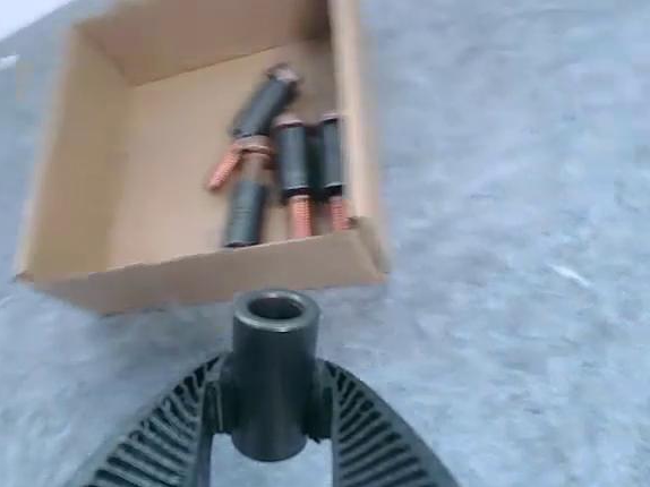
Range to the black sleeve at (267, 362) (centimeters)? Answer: 11 centimetres
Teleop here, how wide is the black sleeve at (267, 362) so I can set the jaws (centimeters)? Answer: 2 centimetres
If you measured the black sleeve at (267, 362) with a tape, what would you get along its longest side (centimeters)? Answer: 4 centimetres
